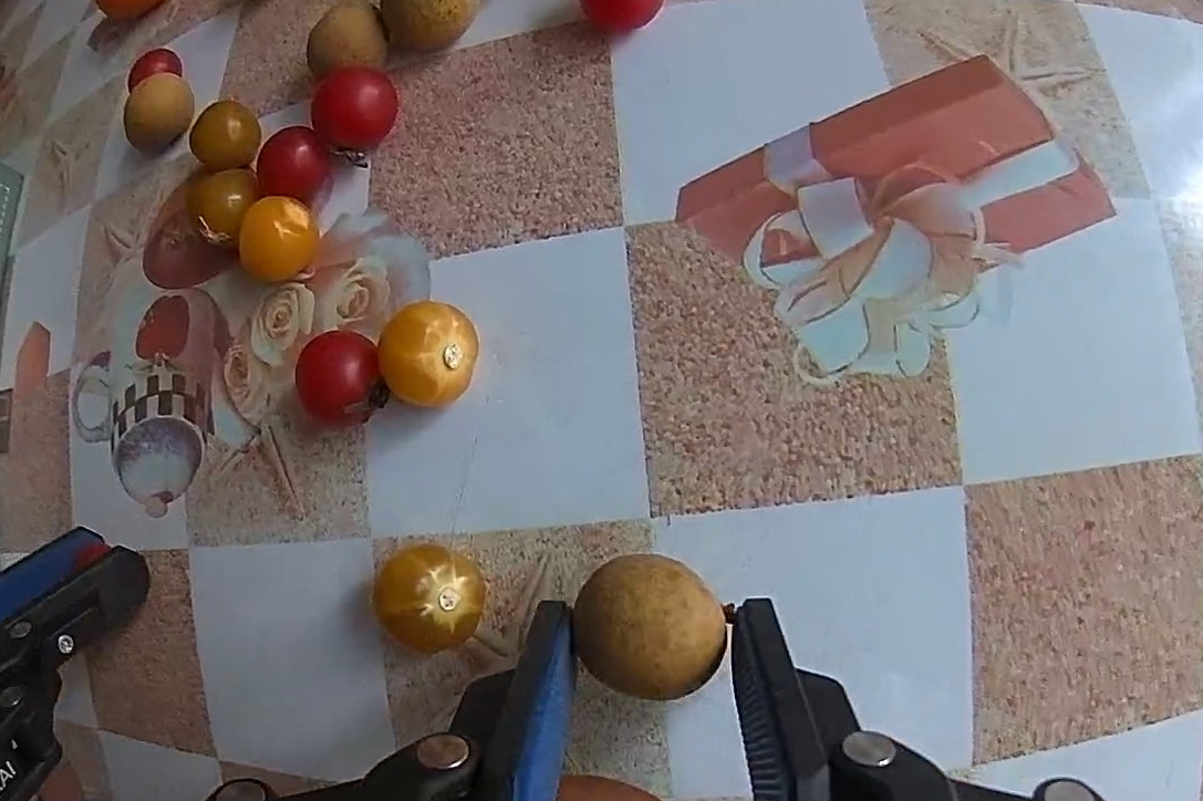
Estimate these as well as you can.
What is the distance between the camera and the longan seen at (652,627)?

10.9 cm.

For a two-finger grasp, how wide is the longan seen at (652,627)?

2.6 cm.

